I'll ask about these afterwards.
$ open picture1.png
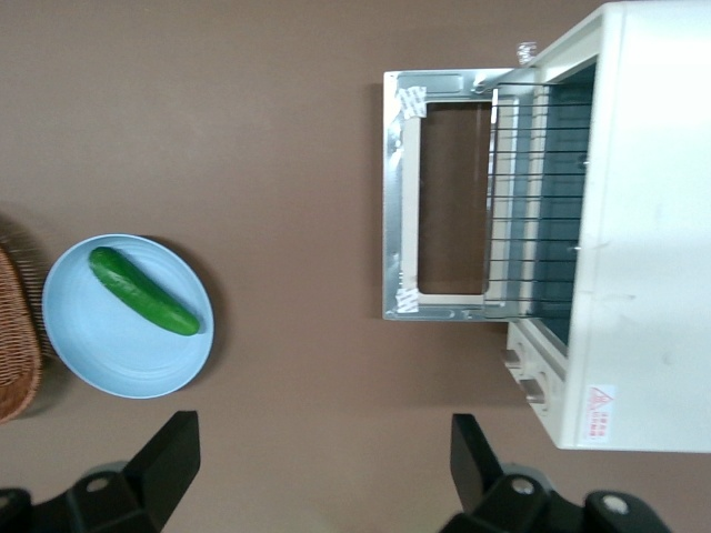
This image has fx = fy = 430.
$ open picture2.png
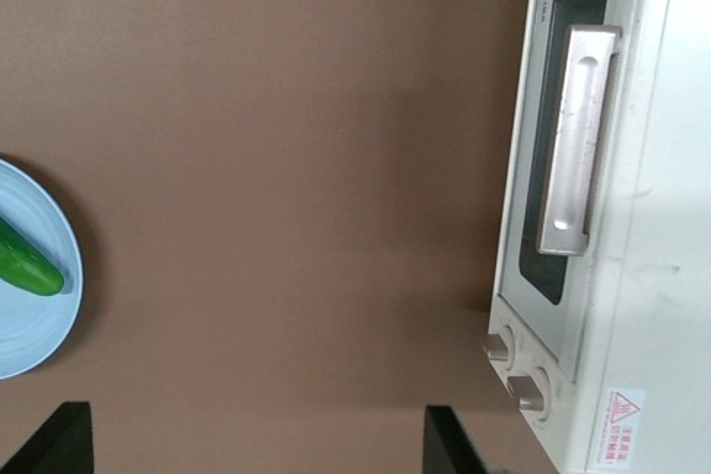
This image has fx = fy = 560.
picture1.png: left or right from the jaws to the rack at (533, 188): right
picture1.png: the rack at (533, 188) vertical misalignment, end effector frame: up: 3.9 inches
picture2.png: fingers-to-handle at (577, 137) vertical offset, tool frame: up: 2.9 inches
